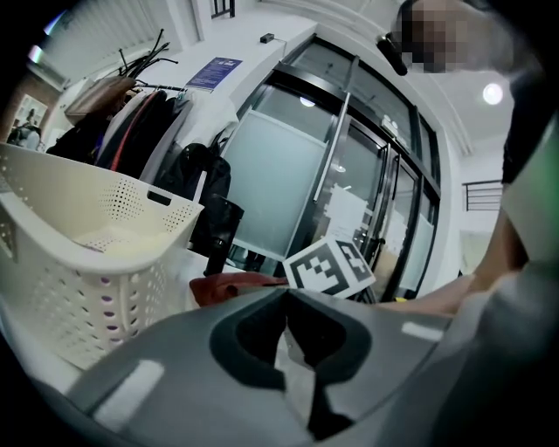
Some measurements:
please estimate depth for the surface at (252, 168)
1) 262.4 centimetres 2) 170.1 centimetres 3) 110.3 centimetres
3

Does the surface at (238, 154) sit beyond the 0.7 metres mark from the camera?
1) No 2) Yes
2

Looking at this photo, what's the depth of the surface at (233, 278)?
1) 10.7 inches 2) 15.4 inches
1

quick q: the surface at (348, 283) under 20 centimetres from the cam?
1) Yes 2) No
1

